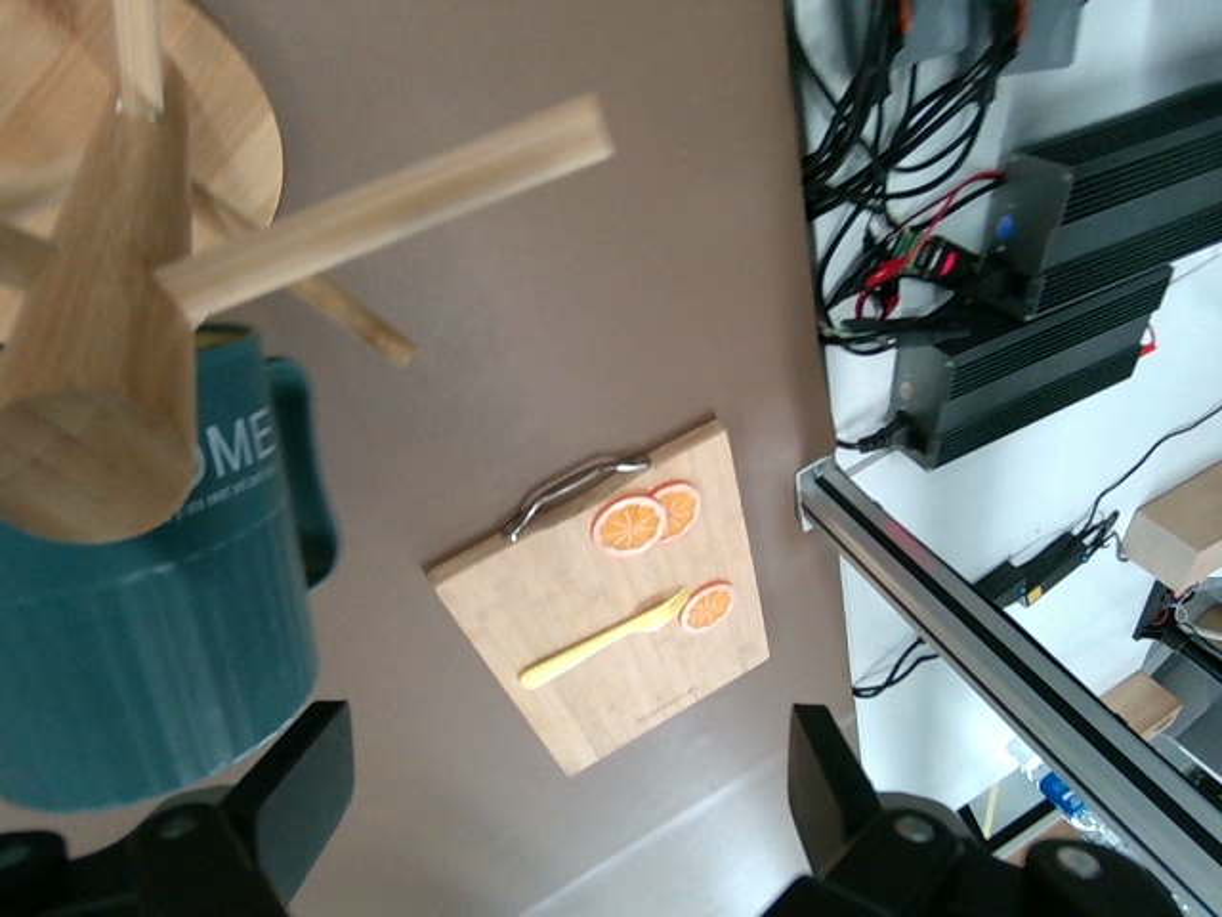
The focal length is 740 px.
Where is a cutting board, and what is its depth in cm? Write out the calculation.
Position in the image: (531, 597)
Endpoints: (495, 676), (746, 535)
Size in pixels = sqrt((746 - 495)^2 + (676 - 535)^2) = 288 px
Physical size: about 23.8 cm
Depth = focal length * physical size / size in pixels = 740 * 23.8 / 288 = 61.2 cm
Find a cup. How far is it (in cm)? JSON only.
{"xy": [159, 654], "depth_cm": 15.5}
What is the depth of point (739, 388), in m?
0.549
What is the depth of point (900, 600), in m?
0.558
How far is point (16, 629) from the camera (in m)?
0.147
